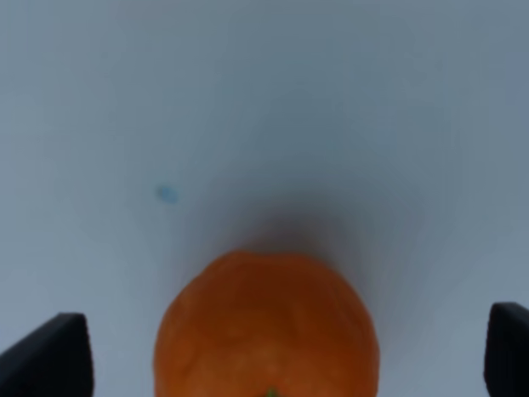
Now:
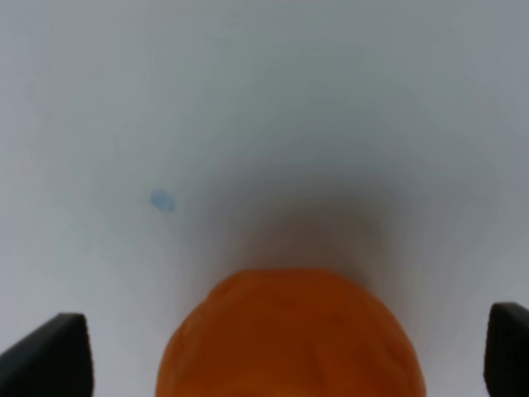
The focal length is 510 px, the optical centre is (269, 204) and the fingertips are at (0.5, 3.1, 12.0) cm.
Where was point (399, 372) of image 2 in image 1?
[356, 331]
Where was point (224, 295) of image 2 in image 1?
[217, 269]
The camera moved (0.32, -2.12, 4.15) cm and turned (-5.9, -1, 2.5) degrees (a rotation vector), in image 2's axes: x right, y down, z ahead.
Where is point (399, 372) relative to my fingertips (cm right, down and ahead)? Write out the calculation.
Match in image 1: (356, 331)
Lens distortion: small
Without the rotation = (356, 331) rotated by (5.9, 1, -2.5) degrees = (368, 273)
Disparity in y = 273 − 372 = -99 px
Pixels from centre = 273 − 204 = 69 px
Depth = (focal length × move down − pixels from centre × move ahead) ÷ disparity = (510 × (-2.12) − 69 × 4.15) ÷ (-99) = (-1081.2 − 286.35) ÷ (-99) = -1367.55 ÷ (-99) = 13.8 cm
Right of the camera = (x − centre x) × depth ÷ focal length = (399 − 269) × 13.8 ÷ 510 = 3.5 cm
Down from the camera = (y − centre y) × depth ÷ focal length = (372 − 204) × 13.8 ÷ 510 = 4.5 cm
From the fingertips = (right, down, depth) − fingertips = (3.5, 4.5, 13.8) − (0.5, 3.1, 12.0) = (3.0, 1.4, 1.8) cm
If I closed now, would that point be between the fingertips? no
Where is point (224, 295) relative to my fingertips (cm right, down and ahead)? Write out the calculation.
Match in image 1: (217, 269)
Lens distortion: small
Without the rotation = (217, 269) rotated by (5.9, 1, -2.5) degrees = (228, 218)
Disparity in y = 218 − 295 = -77 px
Pixels from centre = 218 − 204 = 14 px
Depth = (focal length × move down − pixels from centre × move ahead) ÷ disparity = (510 × (-2.12) − 14 × 4.15) ÷ (-77) = (-1081.2 − 58.1) ÷ (-77) = -1139.3 ÷ (-77) = 14.8 cm
Right of the camera = (x − centre x) × depth ÷ focal length = (224 − 269) × 14.8 ÷ 510 = -1.3 cm
Down from the camera = (y − centre y) × depth ÷ focal length = (295 − 204) × 14.8 ÷ 510 = 2.6 cm
From the fingertips = (right, down, depth) − fingertips = (-1.3, 2.6, 14.8) − (0.5, 3.1, 12.0) = (-1.8, -0.5, 2.8) cm
If I closed now, would that point be between the fingertips? no
